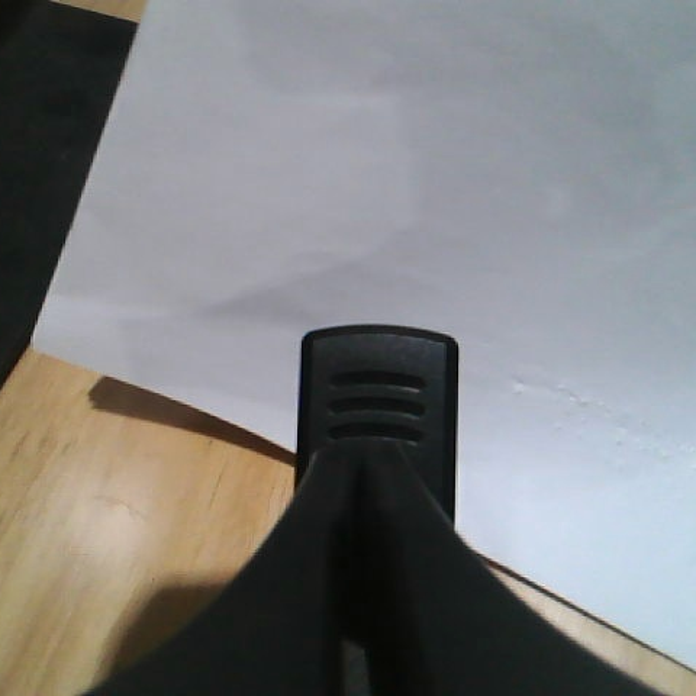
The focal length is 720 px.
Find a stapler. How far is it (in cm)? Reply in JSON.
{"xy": [380, 396], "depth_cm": 13.0}
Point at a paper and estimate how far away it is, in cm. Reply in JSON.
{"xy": [489, 216], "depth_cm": 25.6}
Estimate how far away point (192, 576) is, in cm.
20.8
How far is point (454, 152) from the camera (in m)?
0.28
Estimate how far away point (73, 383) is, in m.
0.24
